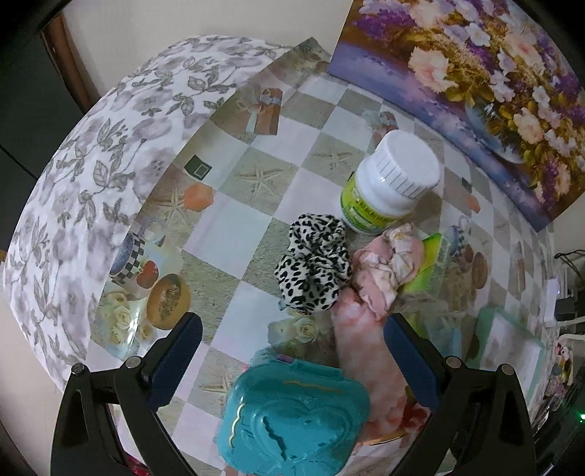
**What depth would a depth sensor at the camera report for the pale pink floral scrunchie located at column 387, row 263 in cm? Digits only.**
18.2

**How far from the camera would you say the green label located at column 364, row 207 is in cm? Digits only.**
17.4

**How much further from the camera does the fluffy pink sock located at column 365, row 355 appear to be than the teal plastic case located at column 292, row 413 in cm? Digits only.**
5.6

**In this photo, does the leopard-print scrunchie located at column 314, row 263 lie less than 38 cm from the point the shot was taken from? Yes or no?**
yes

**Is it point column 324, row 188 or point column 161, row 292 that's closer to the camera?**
point column 161, row 292

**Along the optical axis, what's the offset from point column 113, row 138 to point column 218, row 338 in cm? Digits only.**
-3.7

